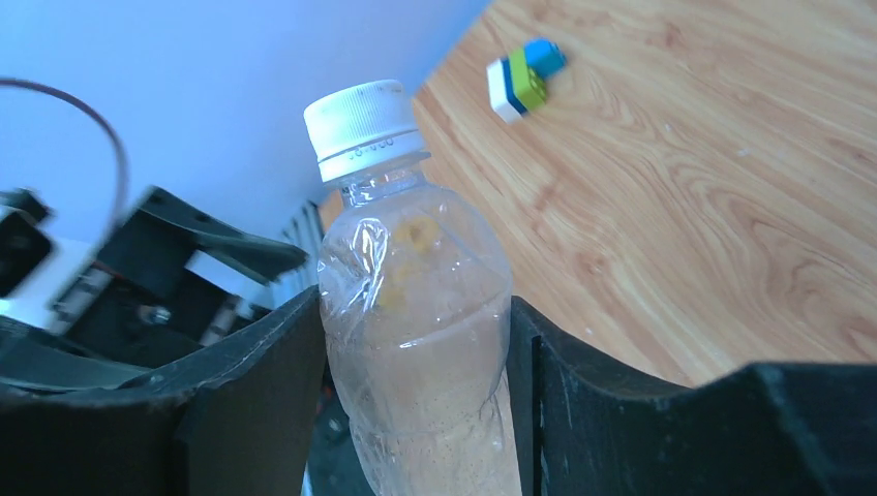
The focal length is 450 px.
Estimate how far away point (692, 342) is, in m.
0.302
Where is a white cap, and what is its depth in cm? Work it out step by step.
Location: (363, 131)
Edge pixels: (312, 143), (412, 110)
Size in the image = sqrt((412 - 312)^2 + (143 - 110)^2) = 105 px
Actual size ≈ 2.9 cm
Depth = focal length * actual size / size in the image = 450 * 2.9 / 105 = 12.4 cm
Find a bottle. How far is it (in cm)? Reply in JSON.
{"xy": [412, 266], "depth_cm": 11.6}
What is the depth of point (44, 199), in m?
0.603
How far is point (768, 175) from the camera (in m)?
0.307
